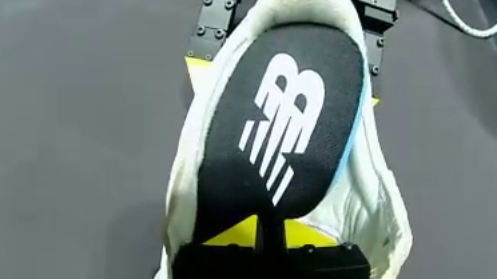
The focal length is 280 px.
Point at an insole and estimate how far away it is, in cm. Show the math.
Position in the image: (286, 116)
Edge pixels: (212, 121), (347, 155)
Apparent span = sqrt((347 - 212)^2 + (155 - 121)^2) = 139 px
Real span: about 5.5 cm
Distance = focal length * real span / apparent span = 280 * 5.5 / 139 = 11.1 cm
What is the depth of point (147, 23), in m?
0.22
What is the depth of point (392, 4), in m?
0.17
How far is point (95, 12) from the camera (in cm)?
21.6
